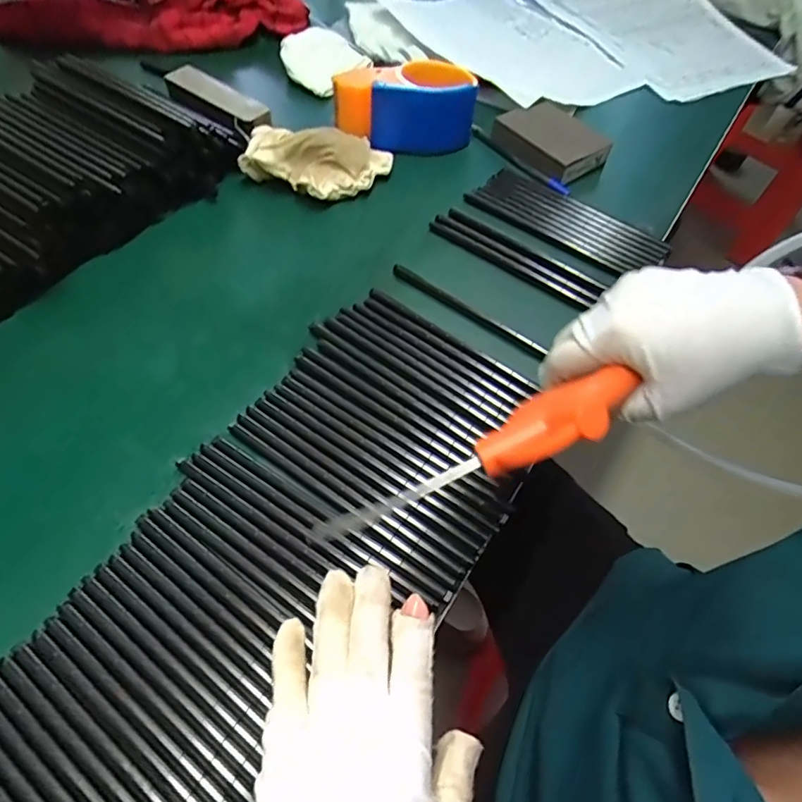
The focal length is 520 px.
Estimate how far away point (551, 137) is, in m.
0.504
